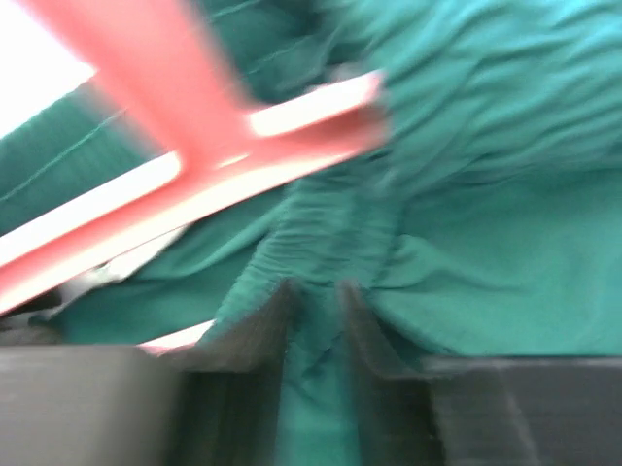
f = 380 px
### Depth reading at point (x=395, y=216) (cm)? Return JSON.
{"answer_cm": 13}

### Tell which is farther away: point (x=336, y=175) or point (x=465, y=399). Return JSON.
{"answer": "point (x=336, y=175)"}

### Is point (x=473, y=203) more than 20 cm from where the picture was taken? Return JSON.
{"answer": false}

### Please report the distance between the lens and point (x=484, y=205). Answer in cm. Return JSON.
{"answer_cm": 13}

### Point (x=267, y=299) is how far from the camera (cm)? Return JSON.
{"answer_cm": 12}

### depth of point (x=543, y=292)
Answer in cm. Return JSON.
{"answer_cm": 13}

